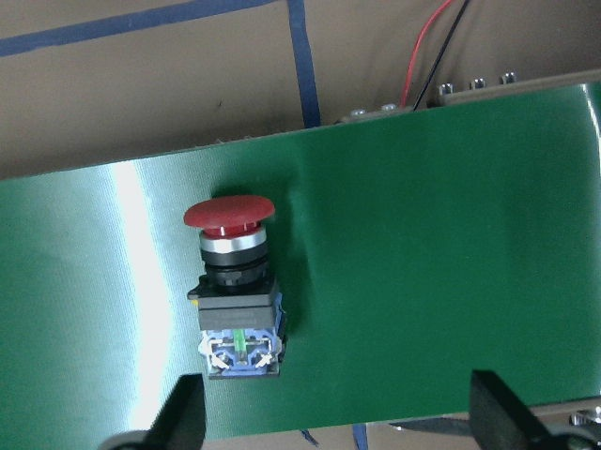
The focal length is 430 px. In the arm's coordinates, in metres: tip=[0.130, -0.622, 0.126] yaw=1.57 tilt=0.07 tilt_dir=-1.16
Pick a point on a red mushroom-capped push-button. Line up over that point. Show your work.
Red mushroom-capped push-button: at (226, 217)
Going straight down, the gripper lands at: (334, 328)
Gap right in the image ≈ -0.044 m
Gap up in the image ≈ 0.060 m
Image right, in the arm's axes = (cos(yaw), sin(yaw)) = (cos(1.57), sin(1.57)) = (0.001, 1.000)
Image up, in the arm's axes = (-sin(yaw), cos(yaw)) = (-1.000, 0.001)
Move = gap right · image right + gap up · image up = -0.044 · (0.001, 1.000) + 0.060 · (-1.000, 0.001) = (-0.060, -0.044) m
New position = tip + move = (0.130, -0.622) + (-0.060, -0.044) = (0.070, -0.666) m
Distance to move = √((-0.060)² + (-0.044)²) = 0.074 m
Lined up before moving (within 0.02 m)? 0.074 ≥ 0.02, so no
